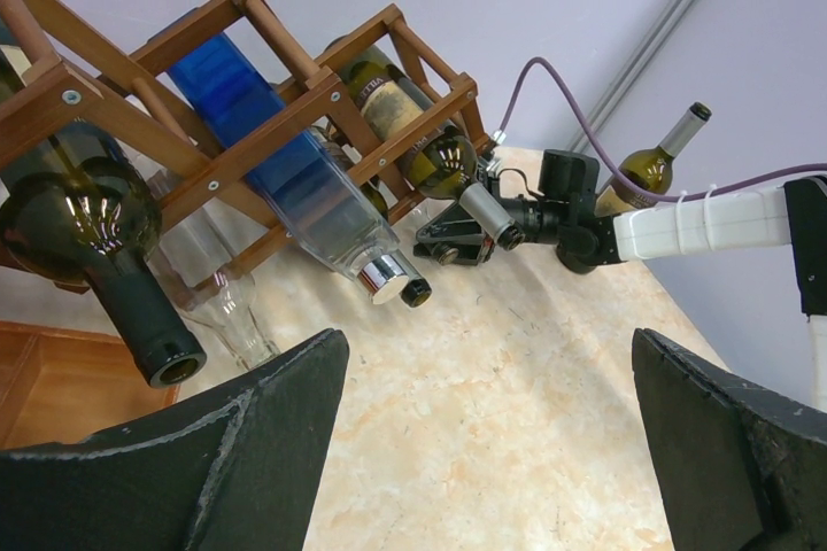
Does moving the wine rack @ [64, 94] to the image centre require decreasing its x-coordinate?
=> no
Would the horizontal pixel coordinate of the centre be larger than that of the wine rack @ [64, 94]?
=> yes
